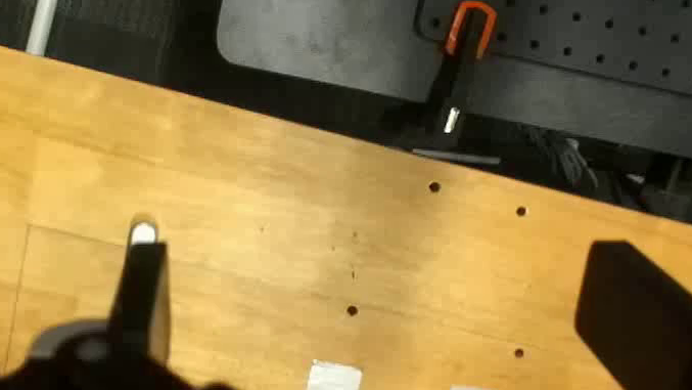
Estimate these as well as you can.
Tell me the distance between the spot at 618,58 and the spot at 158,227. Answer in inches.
approximately 15.4 in
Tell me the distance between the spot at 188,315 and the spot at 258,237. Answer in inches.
approximately 3.7 in
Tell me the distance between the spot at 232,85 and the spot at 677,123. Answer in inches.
approximately 37.5 in
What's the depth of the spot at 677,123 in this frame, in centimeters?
approximately 61.0 cm
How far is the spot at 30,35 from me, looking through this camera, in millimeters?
approximately 1367 mm
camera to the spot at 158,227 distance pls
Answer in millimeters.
approximately 648 mm
